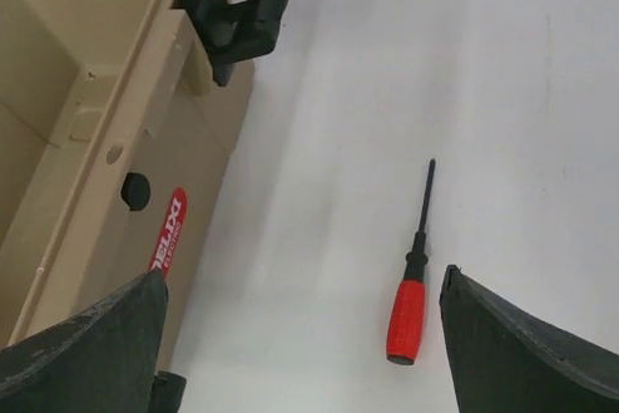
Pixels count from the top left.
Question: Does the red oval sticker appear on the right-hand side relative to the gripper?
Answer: no

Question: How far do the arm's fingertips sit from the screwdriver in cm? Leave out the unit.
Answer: 23.3

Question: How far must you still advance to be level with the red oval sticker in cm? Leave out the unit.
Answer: 17.3

